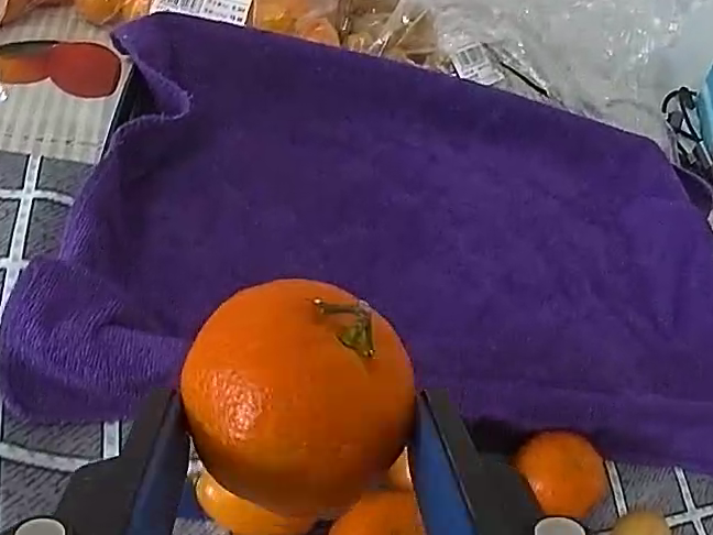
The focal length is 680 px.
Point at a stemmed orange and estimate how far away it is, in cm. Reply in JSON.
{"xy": [298, 395], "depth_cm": 10.4}
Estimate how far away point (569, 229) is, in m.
0.37
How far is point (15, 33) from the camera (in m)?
0.37
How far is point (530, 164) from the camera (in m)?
0.40
